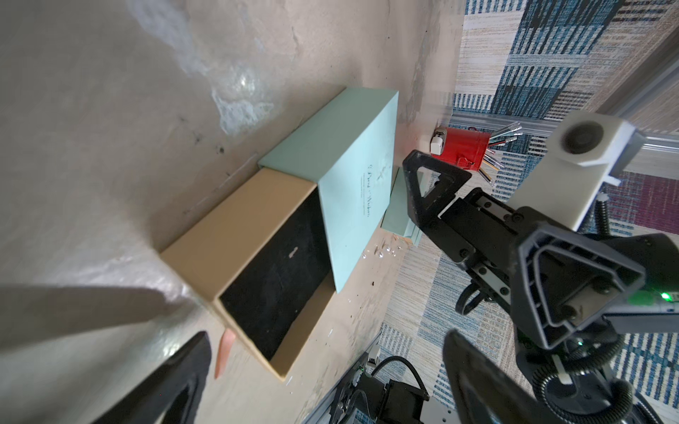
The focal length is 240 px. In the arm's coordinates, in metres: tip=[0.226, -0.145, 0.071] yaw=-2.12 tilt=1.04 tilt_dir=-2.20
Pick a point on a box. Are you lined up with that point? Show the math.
Box: pixel (360, 165)
Spot straight below the gripper: (274, 307)
Gap right in the image ≈ 0.062 m
Gap up in the image ≈ 0.045 m
Image right, in the arm's axes = (cos(yaw), sin(yaw)) = (cos(-2.12), sin(-2.12)) = (-0.522, -0.853)
Image up, in the arm's axes = (-sin(yaw), cos(yaw)) = (0.853, -0.522)
Move = gap right × image right + gap up × image up = 0.062 × (-0.522, -0.853) + 0.045 × (0.853, -0.522) = (0.006, -0.076) m
Target = tip + move = (0.226, -0.145) + (0.006, -0.076) = (0.232, -0.221) m
Distance to move = √(0.006² + (-0.076)²) = 0.076 m
Lined up (within 0.02 m)? 0.076 ≥ 0.02, so no
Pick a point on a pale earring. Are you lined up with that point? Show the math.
Pale earring: pixel (292, 253)
Spot straight below the gripper: (274, 307)
Gap right in the image ≈ 0.015 m
Gap up in the image ≈ 0.019 m
Image right, in the arm's axes = (cos(yaw), sin(yaw)) = (cos(-2.12), sin(-2.12)) = (-0.522, -0.853)
Image up, in the arm's axes = (-sin(yaw), cos(yaw)) = (0.853, -0.522)
Move = gap right × image right + gap up × image up = 0.015 × (-0.522, -0.853) + 0.019 × (0.853, -0.522) = (0.008, -0.023) m
Target = tip + move = (0.226, -0.145) + (0.008, -0.023) = (0.234, -0.168) m
Distance to move = √(0.008² + (-0.023)²) = 0.024 m
Lined up (within 0.02 m)? 0.024 ≥ 0.02, so no
